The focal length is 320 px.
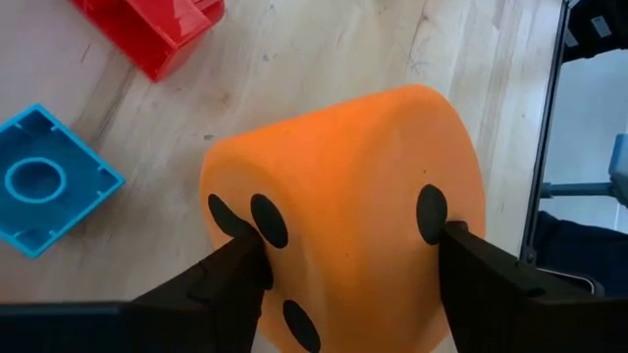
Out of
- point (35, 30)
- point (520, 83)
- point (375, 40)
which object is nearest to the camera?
point (35, 30)

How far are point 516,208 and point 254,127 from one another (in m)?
0.217

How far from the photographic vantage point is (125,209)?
10.8 centimetres

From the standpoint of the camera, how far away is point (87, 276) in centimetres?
10.3

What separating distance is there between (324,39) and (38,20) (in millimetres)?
104

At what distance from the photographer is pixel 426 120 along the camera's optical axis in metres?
0.082

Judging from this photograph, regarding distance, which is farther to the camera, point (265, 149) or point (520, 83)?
point (520, 83)

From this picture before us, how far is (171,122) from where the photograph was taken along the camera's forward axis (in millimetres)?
115

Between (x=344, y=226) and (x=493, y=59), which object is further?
(x=493, y=59)

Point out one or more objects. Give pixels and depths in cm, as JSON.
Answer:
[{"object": "blue block", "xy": [44, 181], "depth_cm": 8.2}, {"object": "orange die", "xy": [343, 216], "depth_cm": 6.8}]

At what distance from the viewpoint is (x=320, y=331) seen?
2.96 inches

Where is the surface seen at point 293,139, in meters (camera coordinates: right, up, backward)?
(-0.005, 0.009, -0.075)

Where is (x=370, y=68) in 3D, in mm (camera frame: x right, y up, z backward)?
(28, 57, -163)

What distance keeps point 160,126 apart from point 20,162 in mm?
42

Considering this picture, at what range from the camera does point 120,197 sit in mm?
107

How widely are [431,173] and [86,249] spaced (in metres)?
0.110

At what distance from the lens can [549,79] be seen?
0.266m

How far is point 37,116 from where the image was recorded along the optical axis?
0.260ft
